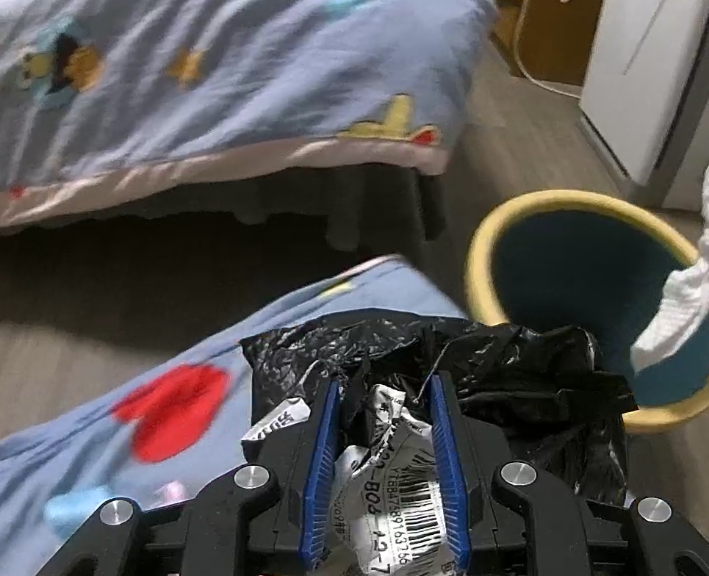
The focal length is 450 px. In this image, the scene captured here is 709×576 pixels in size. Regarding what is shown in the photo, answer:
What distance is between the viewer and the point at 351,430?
11.9 centimetres

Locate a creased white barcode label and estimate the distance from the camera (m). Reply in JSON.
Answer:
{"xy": [410, 514], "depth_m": 0.102}

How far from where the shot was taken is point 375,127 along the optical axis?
344mm

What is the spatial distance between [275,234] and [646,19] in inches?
33.96

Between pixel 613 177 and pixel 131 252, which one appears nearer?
pixel 131 252

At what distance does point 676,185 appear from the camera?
785 millimetres

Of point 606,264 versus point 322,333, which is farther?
point 606,264

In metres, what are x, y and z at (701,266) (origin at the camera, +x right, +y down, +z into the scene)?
(0.214, -0.013, 0.220)

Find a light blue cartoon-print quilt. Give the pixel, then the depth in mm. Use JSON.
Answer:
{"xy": [109, 455], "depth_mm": 267}

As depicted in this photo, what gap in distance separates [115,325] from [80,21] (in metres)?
0.44

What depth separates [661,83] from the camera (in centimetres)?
66.4

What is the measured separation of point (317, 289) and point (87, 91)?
0.37 meters

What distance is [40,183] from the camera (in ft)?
1.59

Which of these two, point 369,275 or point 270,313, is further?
point 369,275

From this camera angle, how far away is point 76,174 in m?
0.47

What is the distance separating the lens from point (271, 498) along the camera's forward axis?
72 millimetres

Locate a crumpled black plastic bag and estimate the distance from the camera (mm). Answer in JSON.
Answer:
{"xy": [527, 375], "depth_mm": 134}

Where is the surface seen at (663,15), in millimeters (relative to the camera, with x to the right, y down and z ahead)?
(586, -527, 601)

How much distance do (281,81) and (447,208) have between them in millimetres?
508

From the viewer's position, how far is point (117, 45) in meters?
0.41
